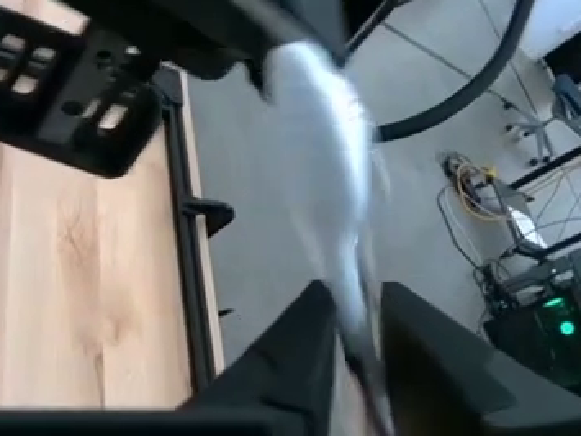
Of the point at (229, 81) and the point at (349, 136), the one nearer the lens is the point at (349, 136).
Of the point at (233, 372) and the point at (22, 356), the one nearer the lens is the point at (233, 372).
Of the point at (506, 130) and the pale wrapped toothbrush seen at (331, 146), the one nearer the lens is the pale wrapped toothbrush seen at (331, 146).
Of the point at (326, 135) and the point at (421, 59), the one nearer the lens is the point at (326, 135).
A straight line from the pale wrapped toothbrush seen at (331, 146) to the point at (506, 130) would be 503.6 centimeters long.
